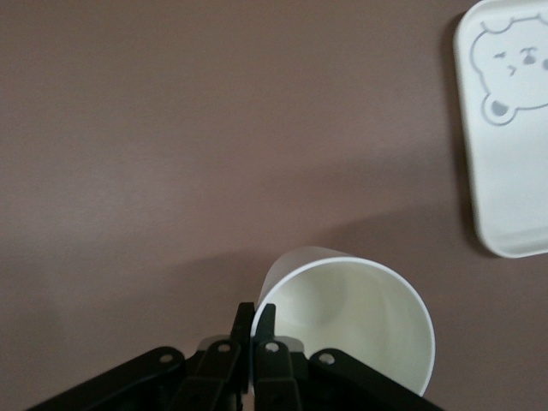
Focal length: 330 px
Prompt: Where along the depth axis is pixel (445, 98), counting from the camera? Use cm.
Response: ~29.0 cm

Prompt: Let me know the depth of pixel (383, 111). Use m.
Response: ~0.288 m

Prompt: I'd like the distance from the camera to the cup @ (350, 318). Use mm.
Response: ~204 mm

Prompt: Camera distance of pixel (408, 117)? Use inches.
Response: ~11.4 in

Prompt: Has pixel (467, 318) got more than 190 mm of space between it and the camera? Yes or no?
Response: yes

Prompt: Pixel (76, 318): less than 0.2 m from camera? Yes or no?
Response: no

